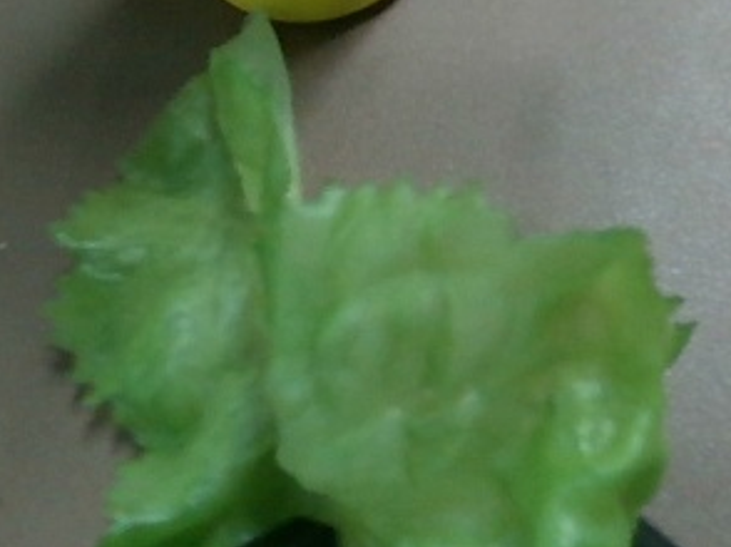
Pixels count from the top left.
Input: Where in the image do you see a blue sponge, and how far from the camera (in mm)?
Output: no blue sponge in this image
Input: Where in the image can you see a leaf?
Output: (399, 404)
